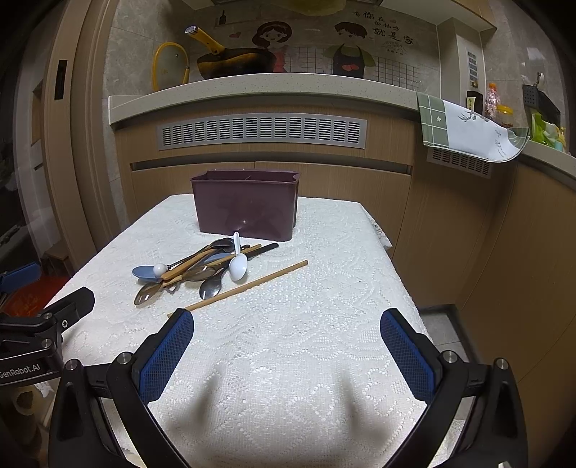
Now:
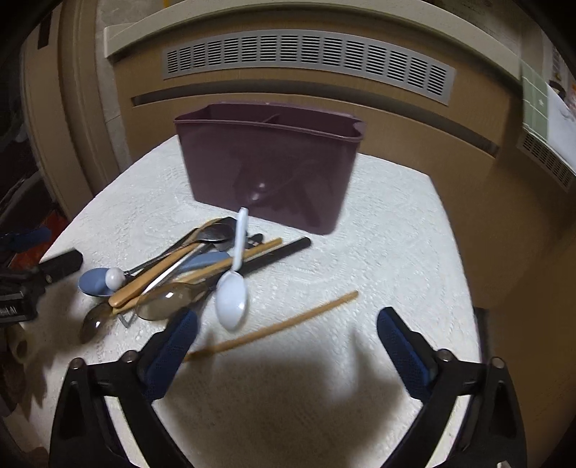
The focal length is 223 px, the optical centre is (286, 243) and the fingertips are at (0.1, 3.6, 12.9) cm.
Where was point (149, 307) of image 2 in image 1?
[187, 281]
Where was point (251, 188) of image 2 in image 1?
[237, 222]
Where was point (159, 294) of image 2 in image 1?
[195, 271]
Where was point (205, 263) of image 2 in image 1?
[219, 257]
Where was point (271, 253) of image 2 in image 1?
[256, 250]
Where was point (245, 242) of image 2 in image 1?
[239, 248]
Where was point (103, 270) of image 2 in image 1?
[149, 267]
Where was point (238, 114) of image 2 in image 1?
[225, 177]
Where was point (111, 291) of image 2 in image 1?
[158, 276]
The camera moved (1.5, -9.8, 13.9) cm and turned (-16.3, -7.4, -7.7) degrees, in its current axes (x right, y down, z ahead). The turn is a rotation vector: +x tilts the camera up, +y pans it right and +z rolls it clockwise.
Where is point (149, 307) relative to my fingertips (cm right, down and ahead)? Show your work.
Same point in image 1: (187, 281)
Lens distortion: too large to triangulate
Depth by eye ≈ 13.8 cm
Right of the camera ≈ -10.3 cm
Down from the camera ≈ 4.8 cm
From the fingertips = (right, down, depth) - fingertips = (-10.3, 4.8, 13.8) - (0.1, 3.6, 12.9) = (-10.4, 1.2, 0.9) cm
If I closed now, would that point be between the fingertips? no
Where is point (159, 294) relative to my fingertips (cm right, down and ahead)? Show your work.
Same point in image 1: (195, 271)
Lens distortion: large, but it has little effect on this depth
Without the rotation = (195, 271) rotated by (16.3, 7.4, 7.7) degrees = (228, 197)
Disparity in y = 197 - 294 = -97 px
Pixels from centre = 197 - 243 = -46 px
Depth = (focal length · move down - pixels from centre · move ahead) / disparity = (223 · (-9.8) - (-46) · 13.9) / (-97) = (-2185.4 - (-639.4)) / (-97) = -1546 / (-97) = 15.9 cm
Right of the camera ≈ -10.5 cm
Down from the camera ≈ 4.2 cm
From the fingertips = (right, down, depth) - fingertips = (-10.5, 4.2, 15.9) - (0.1, 3.6, 12.9) = (-10.6, 0.6, 3.0) cm
If I closed now, would that point be between the fingertips? no
